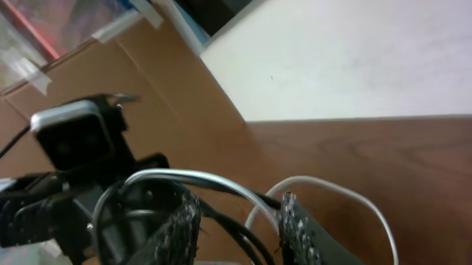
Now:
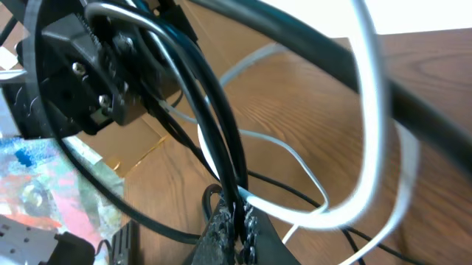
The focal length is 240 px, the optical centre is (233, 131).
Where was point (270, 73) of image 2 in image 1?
[238, 152]
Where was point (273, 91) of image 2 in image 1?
[242, 170]
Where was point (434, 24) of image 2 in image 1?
[359, 114]
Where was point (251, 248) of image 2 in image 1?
on the gripper
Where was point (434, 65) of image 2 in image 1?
[364, 147]
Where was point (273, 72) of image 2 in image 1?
[241, 151]
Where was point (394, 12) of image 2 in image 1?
[330, 104]
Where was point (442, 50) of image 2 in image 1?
[368, 135]
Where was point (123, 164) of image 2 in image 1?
hidden
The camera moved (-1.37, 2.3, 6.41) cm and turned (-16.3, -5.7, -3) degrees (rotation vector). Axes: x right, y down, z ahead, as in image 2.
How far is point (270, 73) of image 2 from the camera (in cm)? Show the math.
In image 1: (238, 152)
Lens distortion: small
Corrected for the turn = (238, 152) rotated by (16.3, 5.7, 3) degrees = (263, 84)
Disparity in y = 84 - 73 = 11 px
Pixels from centre = 84 - 131 = -47 px
Depth = (focal length · move down - pixels from centre · move ahead) / disparity = (240 · 2.3 - (-47) · 6.41) / 11 = (552 - (-301.27)) / 11 = 853.27 / 11 = 77.6 cm
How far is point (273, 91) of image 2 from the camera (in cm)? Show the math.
In image 1: (242, 170)
Lens distortion: small
Corrected for the turn = (242, 170) rotated by (16.3, 5.7, 3) degrees = (266, 102)
Disparity in y = 102 - 91 = 11 px
Pixels from centre = 102 - 131 = -29 px
Depth = (focal length · move down - pixels from centre · move ahead) / disparity = (240 · 2.3 - (-29) · 6.41) / 11 = (552 - (-185.89)) / 11 = 737.89 / 11 = 67.1 cm
